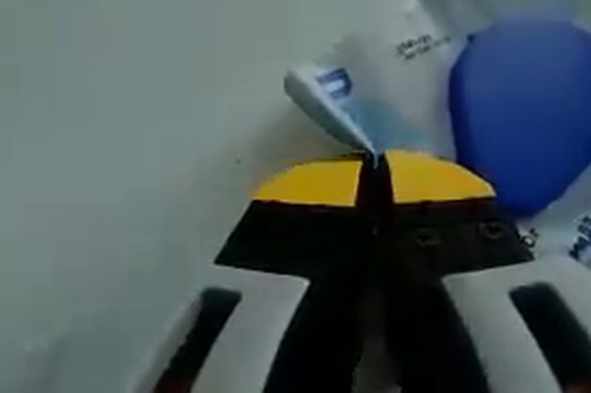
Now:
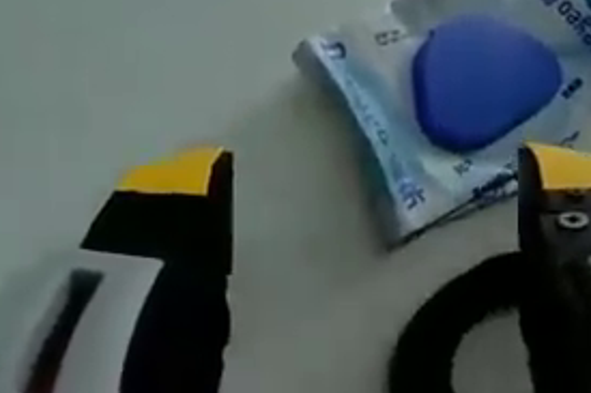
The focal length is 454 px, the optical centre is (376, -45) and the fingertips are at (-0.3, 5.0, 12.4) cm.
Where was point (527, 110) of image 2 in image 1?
out of view
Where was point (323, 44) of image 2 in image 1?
[319, 76]
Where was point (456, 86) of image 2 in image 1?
[506, 112]
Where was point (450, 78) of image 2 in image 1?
[497, 100]
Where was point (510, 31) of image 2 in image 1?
[566, 32]
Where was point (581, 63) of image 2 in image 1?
out of view
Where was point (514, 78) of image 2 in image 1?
[577, 95]
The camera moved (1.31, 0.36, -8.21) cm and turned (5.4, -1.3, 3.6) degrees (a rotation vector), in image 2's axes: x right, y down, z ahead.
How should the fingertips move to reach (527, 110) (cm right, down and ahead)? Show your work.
Match in image 1: out of view, so can't triangulate
Estimated depth ≈ 24.7 cm
Right of the camera ≈ 8.9 cm
Down from the camera ≈ 9.2 cm
From the fingertips = (right, down, depth) − fingertips = (8.9, 9.2, 24.7) − (-0.3, 5.0, 12.4) = (9.2, 4.2, 12.3) cm
Between the fingers? no
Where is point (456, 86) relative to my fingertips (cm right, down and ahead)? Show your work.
Match in image 1: (506, 112)
Lens distortion: large, but it has little effect on this depth
With the camera's turn undone = (506, 112) rotated by (-5.4, 1.3, -3.6) degrees = (534, 154)
Shift in x = 534 − 456 = 78 px
Pixels from centre = 534 − 376 = 158 px
Depth = (focal length × move right − pixels from centre × move ahead) / shift = (454 × 1.31 − 158 × (-8.21)) / 78 = (594.74 − (-1297.18)) / 78 = 1891.92 / 78 = 24.3 cm
Right of the camera ≈ 4.5 cm
Down from the camera ≈ 7.4 cm
From the fingertips = (right, down, depth) − fingertips = (4.5, 7.4, 24.3) − (-0.3, 5.0, 12.4) = (4.8, 2.4, 11.9) cm
Between the fingers? no
